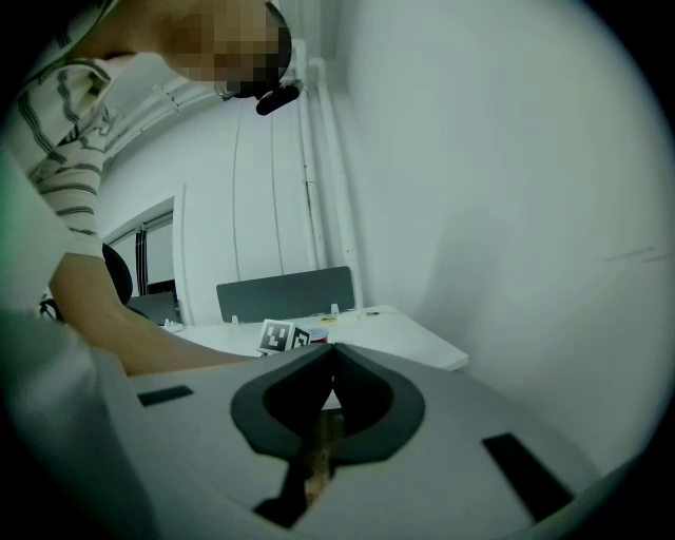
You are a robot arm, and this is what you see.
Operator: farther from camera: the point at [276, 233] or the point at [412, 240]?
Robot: the point at [276, 233]
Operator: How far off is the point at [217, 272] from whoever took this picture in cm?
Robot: 93.8 cm
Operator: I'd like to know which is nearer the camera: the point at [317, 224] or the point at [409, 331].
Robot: the point at [409, 331]
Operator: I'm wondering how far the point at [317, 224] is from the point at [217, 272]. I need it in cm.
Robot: 74.9 cm
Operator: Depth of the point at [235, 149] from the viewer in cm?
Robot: 92.0 cm
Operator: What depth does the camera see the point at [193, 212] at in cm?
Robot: 91.0 cm
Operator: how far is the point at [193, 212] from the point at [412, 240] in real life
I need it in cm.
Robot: 144.9 cm
